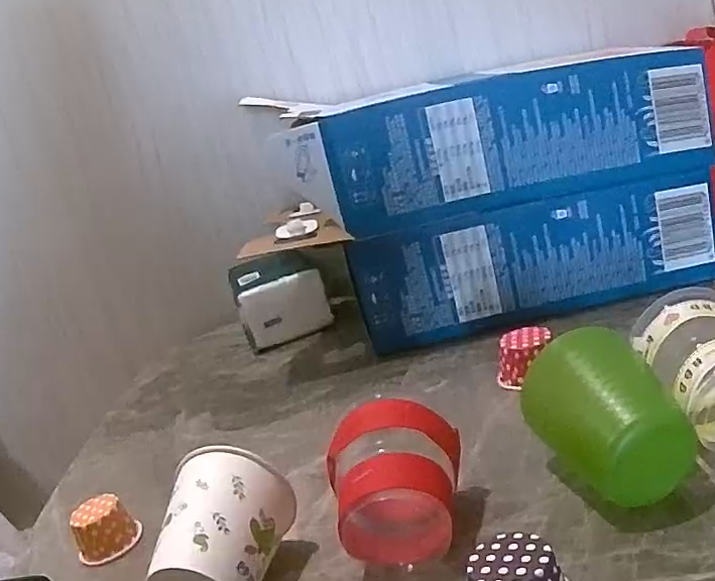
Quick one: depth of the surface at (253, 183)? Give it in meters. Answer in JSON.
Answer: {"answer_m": 0.848}
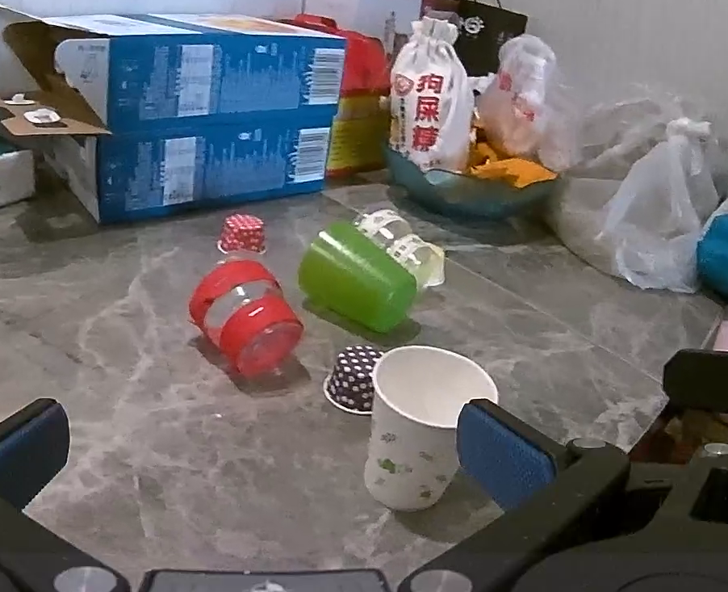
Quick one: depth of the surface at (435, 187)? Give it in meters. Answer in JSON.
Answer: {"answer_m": 0.710}
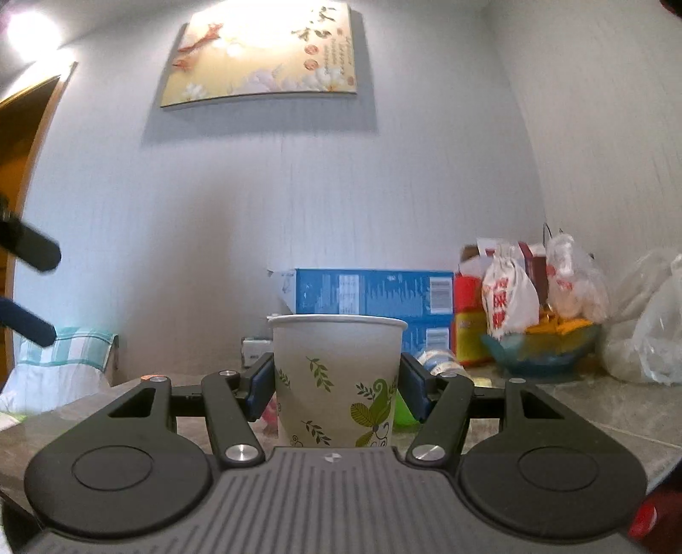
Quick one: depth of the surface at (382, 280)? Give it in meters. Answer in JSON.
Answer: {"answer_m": 0.598}
